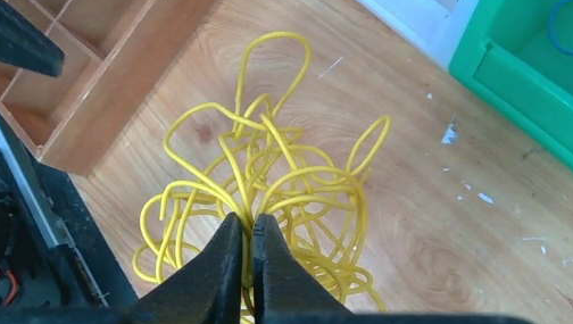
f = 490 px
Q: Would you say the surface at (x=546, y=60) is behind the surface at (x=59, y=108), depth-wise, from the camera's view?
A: No.
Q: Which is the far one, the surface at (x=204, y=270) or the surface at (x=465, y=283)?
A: surface at (x=465, y=283)
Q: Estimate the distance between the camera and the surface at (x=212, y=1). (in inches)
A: 15.6
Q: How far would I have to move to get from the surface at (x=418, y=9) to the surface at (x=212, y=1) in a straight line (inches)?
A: 7.4
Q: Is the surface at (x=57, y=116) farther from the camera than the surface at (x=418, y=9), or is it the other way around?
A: surface at (x=57, y=116)
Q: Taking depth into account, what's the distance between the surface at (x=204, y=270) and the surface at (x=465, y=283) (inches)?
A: 8.0
